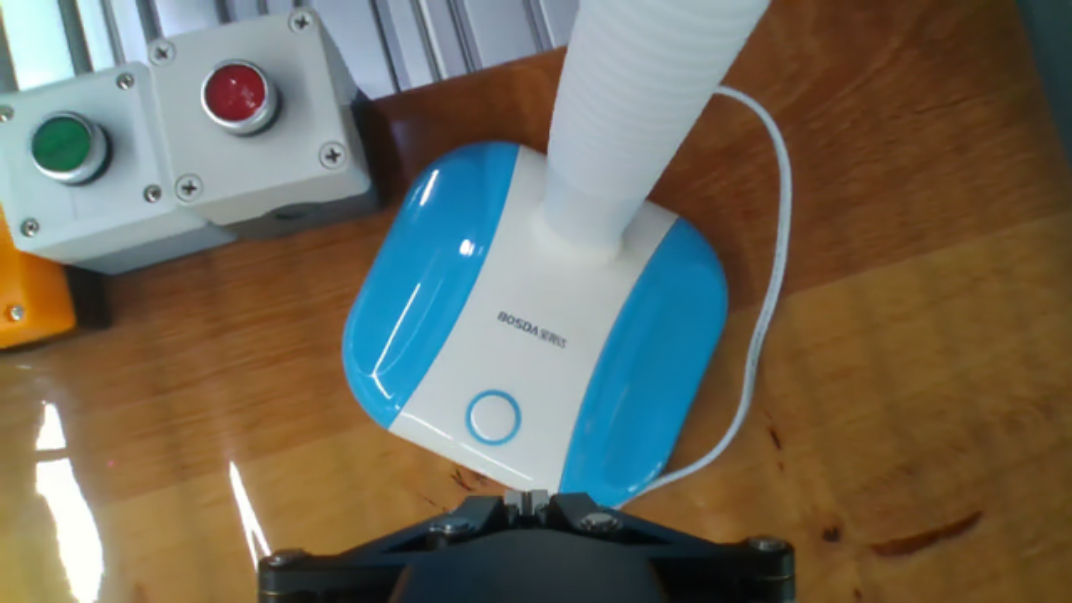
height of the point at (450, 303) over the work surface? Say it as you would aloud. Thirty-two millimetres
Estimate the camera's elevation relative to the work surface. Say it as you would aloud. Three hundred ninety-one millimetres
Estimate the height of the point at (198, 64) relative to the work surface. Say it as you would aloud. Eighty-three millimetres
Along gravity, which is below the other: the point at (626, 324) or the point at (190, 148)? The point at (626, 324)
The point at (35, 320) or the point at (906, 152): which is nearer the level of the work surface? The point at (906, 152)
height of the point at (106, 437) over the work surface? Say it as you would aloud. Zero millimetres
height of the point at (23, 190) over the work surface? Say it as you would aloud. Seventy-three millimetres
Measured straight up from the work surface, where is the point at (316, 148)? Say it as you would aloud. Eighty-two millimetres
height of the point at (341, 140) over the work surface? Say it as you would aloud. Eighty-two millimetres
